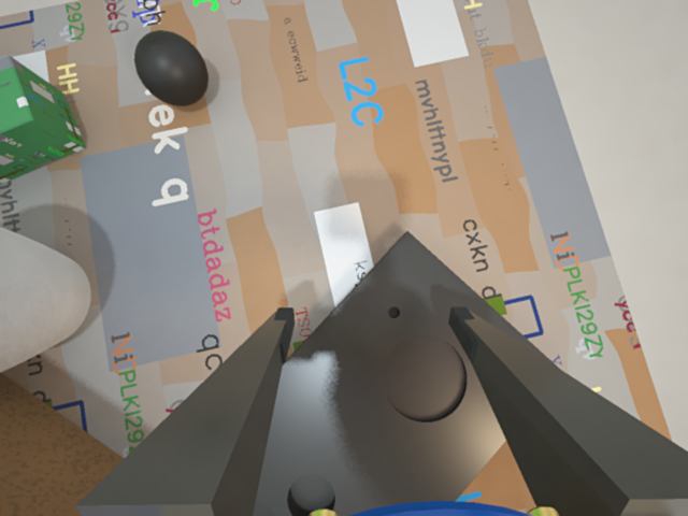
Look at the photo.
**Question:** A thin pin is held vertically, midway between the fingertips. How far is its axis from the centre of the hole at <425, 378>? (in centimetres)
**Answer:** 5.2

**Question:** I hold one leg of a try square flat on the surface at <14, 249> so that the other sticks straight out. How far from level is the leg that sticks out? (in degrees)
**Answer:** 8

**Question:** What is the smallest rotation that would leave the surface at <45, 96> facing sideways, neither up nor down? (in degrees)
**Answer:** 0

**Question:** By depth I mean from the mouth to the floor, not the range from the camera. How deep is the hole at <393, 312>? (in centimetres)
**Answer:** 0.6

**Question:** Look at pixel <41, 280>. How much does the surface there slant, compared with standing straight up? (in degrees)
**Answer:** 10

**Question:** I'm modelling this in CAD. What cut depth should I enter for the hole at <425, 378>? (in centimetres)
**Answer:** 0.3

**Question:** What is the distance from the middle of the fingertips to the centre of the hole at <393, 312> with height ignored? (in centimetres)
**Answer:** 1.7

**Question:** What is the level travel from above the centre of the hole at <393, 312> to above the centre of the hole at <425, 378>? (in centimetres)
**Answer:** 4.2

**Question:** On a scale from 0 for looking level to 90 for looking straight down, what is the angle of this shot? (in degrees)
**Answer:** 84

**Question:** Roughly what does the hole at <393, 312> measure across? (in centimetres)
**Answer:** 0.7

